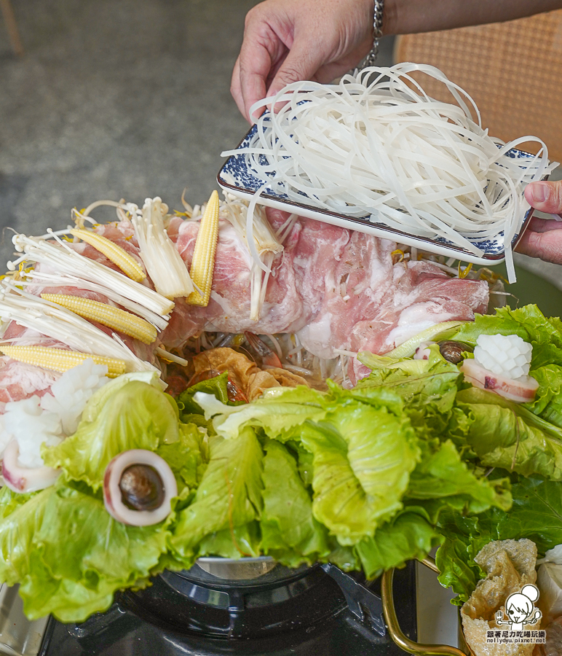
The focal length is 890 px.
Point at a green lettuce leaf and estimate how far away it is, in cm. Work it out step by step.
Pixel: (359, 467)
Endpoints: (347, 543), (367, 406)
Size in the image = sqrt((367 - 347)^2 + (543 - 406)^2) = 138 px
Physical size: about 7.3 cm
Depth = focal length * physical size / size in the image = 890 * 7.3 / 138 = 47.1 cm
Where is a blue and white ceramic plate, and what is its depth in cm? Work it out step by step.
Pixel: (438, 245)
Endpoints: (217, 178), (514, 248)
Size in the image = sqrt((514 - 217)^2 + (248 - 178)^2) = 305 px
Physical size: about 20.6 cm
Depth = focal length * physical size / size in the image = 890 * 20.6 / 305 = 60.1 cm
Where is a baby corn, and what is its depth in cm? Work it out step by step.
Pixel: (204, 254)
Endpoints: (197, 305), (215, 191)
Size in the image = sqrt((215 - 197)^2 + (305 - 191)^2) = 115 px
Physical size: about 8.2 cm
Depth = focal length * physical size / size in the image = 890 * 8.2 / 115 = 63.5 cm
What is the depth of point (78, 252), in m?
0.622
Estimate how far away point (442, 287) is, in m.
0.633
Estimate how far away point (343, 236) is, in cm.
65.2
